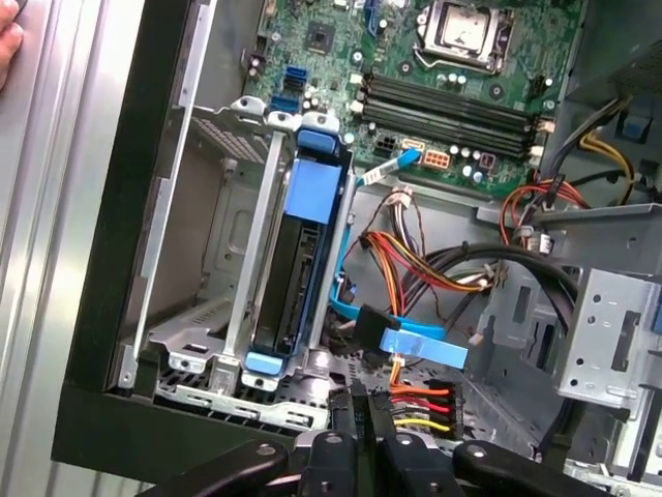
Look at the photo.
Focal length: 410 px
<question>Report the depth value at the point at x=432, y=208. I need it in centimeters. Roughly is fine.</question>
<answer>About 34 centimeters from the camera.</answer>
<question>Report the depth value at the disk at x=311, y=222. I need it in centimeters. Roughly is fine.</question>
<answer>About 19 centimeters from the camera.</answer>
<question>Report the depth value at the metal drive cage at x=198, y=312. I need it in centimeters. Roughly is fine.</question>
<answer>About 27 centimeters from the camera.</answer>
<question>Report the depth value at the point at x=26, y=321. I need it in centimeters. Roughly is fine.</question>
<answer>About 35 centimeters from the camera.</answer>
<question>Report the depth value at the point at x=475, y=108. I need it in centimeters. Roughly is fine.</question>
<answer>About 32 centimeters from the camera.</answer>
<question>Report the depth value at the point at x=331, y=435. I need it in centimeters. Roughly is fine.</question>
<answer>About 12 centimeters from the camera.</answer>
